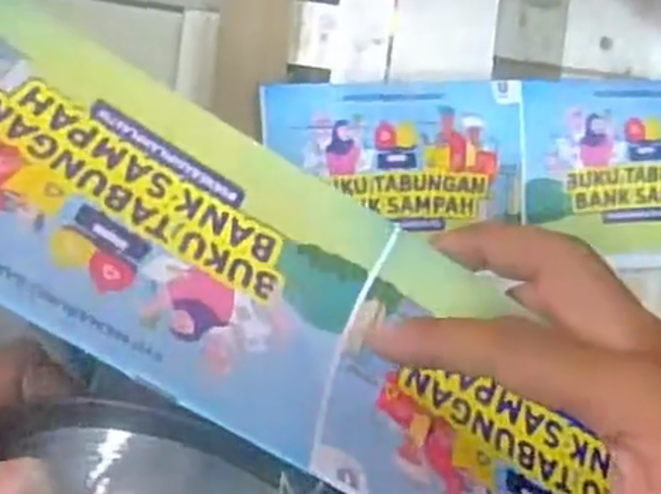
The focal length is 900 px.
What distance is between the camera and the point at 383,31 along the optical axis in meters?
0.53

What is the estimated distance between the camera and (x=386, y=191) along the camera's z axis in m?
0.52

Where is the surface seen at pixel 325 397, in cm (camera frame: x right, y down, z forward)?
(-0.1, 4.4, 26.1)

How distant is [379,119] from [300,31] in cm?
6.9

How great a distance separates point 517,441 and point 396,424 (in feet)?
0.16

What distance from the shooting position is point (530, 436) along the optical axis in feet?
0.97

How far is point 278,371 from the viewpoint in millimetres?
259

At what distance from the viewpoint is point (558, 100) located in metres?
0.54

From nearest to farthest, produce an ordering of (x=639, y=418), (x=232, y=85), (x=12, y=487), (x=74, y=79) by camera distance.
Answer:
1. (x=12, y=487)
2. (x=639, y=418)
3. (x=74, y=79)
4. (x=232, y=85)

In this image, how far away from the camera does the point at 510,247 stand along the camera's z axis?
287mm

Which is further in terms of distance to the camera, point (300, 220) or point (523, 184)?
point (523, 184)

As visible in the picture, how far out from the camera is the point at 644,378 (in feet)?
0.79

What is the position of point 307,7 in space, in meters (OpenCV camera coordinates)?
(-0.014, -0.141, 0.524)

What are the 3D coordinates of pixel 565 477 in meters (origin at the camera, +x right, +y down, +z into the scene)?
(0.077, 0.075, 0.294)

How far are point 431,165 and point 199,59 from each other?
0.15 meters

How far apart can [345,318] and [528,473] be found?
3.02 inches

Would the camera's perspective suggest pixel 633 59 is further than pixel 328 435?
Yes

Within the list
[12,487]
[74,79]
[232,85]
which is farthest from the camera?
[232,85]

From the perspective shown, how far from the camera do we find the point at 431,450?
0.883ft

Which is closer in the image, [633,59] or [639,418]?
[639,418]

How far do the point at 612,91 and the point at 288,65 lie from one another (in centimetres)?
19.7

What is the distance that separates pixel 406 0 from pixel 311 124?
0.316ft

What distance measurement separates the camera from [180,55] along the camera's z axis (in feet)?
1.69
